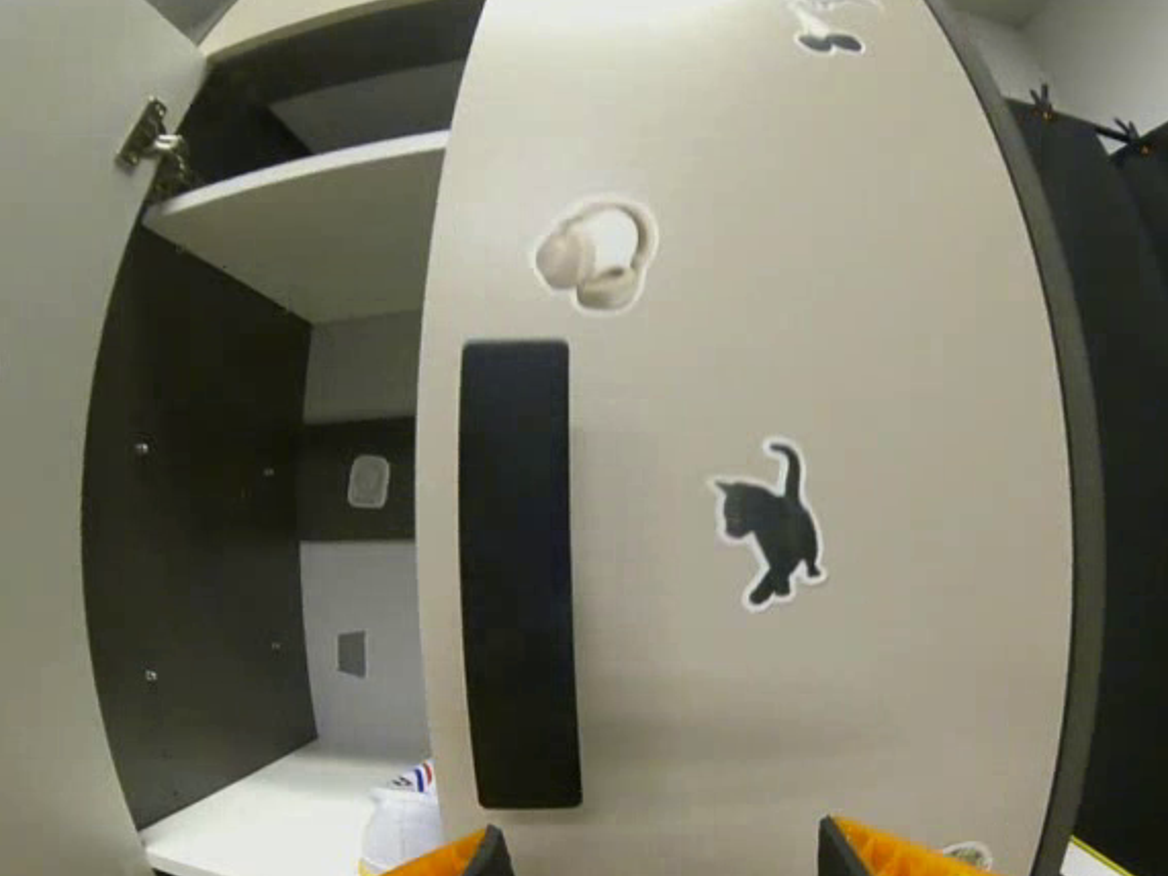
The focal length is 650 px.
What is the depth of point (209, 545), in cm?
44.8
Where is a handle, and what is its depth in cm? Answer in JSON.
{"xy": [520, 576], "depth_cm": 16.0}
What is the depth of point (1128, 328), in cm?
73.3
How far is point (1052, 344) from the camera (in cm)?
22.8
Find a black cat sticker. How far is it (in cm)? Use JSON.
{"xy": [770, 522], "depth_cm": 20.8}
